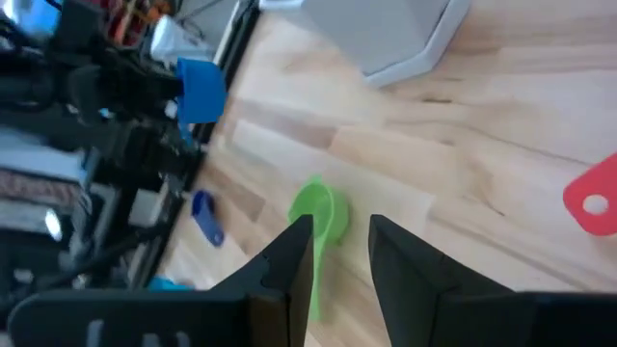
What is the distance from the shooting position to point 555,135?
20.8 centimetres

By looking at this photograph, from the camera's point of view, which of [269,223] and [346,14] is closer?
[346,14]

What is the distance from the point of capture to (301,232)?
8.8 cm

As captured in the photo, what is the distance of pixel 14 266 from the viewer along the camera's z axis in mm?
2657

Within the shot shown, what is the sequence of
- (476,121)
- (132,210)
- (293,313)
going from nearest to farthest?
1. (293,313)
2. (476,121)
3. (132,210)

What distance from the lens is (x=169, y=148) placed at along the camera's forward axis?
640 mm

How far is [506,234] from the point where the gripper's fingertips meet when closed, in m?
0.16

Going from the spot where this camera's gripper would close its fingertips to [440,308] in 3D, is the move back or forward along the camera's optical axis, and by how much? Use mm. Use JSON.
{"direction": "back", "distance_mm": 51}

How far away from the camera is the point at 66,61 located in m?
0.30

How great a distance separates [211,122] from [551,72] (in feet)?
1.92

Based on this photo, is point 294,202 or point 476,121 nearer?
point 476,121

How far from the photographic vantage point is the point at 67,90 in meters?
0.30

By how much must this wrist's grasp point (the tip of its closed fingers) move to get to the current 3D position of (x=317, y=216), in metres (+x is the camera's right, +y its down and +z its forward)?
(-0.005, 0.024, 0.223)

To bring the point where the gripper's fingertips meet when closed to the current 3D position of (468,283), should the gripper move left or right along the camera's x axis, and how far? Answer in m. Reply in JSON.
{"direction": "right", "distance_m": 0.020}

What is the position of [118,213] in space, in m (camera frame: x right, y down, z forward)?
(-0.594, 0.115, 0.944)

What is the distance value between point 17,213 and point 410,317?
542.3 cm

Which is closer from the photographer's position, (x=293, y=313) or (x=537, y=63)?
(x=293, y=313)

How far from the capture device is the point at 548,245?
19.5 cm

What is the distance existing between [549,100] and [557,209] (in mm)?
77

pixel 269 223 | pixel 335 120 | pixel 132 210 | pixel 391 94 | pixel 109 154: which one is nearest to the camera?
pixel 391 94

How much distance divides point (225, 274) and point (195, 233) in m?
0.15

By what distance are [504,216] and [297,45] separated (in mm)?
397

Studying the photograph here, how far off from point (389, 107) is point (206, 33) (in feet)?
12.40

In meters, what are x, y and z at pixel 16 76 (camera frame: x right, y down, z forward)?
(-0.265, -0.089, 0.277)

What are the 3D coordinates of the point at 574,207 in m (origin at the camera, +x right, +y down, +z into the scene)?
(0.132, 0.016, 0.156)

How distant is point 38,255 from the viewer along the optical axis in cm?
273.5

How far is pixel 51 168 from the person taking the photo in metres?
4.73
